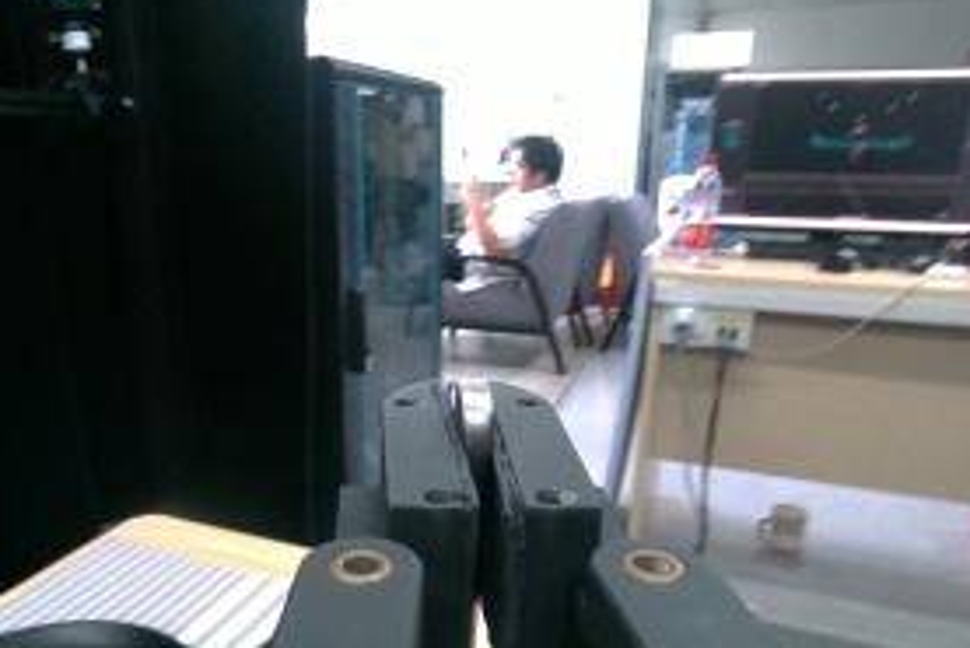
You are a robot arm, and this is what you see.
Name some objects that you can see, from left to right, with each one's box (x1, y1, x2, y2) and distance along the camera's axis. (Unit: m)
gray armchair: [441, 200, 606, 375], 3.451 m
gray armchair: [571, 196, 609, 347], 3.870 m
gray armchair: [602, 193, 658, 350], 3.722 m
white power socket: [658, 305, 753, 350], 1.547 m
clear plastic bottle: [679, 151, 721, 263], 1.619 m
white mug: [756, 504, 809, 553], 1.961 m

